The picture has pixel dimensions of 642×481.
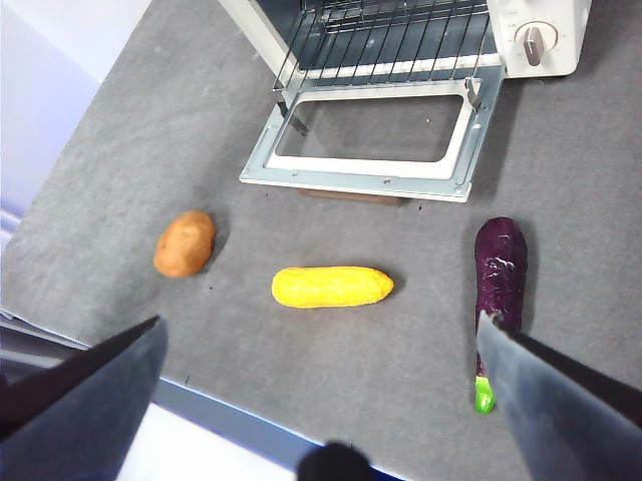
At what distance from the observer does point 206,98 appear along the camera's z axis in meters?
0.75

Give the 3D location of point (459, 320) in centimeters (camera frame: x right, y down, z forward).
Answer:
(12.1, 7.5, 42.0)

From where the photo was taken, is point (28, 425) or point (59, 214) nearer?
point (28, 425)

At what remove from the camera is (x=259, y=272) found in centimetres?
54.9

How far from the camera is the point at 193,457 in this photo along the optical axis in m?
0.49

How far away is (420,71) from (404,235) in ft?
0.63

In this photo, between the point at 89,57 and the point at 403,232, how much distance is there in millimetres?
1383

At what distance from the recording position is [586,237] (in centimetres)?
40.0

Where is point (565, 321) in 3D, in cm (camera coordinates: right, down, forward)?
(19.7, 6.9, 38.0)

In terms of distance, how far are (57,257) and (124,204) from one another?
147mm

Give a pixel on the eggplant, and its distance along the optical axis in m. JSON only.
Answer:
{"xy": [501, 275], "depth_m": 0.381}

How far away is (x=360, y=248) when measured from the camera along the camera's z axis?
0.50 m

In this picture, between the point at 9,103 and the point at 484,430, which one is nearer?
the point at 484,430

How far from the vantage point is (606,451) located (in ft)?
0.28

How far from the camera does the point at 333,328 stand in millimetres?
473

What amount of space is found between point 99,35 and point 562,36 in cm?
132.0

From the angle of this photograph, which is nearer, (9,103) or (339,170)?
(339,170)

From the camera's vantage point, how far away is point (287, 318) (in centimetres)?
50.3
